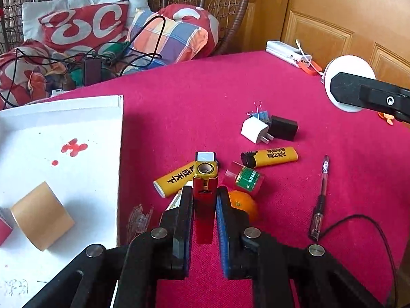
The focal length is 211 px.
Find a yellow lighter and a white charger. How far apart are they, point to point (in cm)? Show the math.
Yellow lighter: pixel (173, 181), depth: about 22.0 cm
White charger: pixel (255, 130), depth: about 28.3 cm
Gap across the image: about 11.7 cm
Depth gap = 28.3 - 22.0 = 6.3 cm
Distance = sqrt(gap across the image^2 + depth gap^2) = sqrt(11.7^2 + 6.3^2) = 13.3 cm
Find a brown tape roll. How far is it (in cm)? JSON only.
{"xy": [41, 220], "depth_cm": 13.3}
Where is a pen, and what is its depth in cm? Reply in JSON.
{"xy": [319, 199], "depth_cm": 21.6}
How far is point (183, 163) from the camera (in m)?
0.257
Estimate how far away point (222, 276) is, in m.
0.159
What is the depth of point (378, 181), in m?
0.248
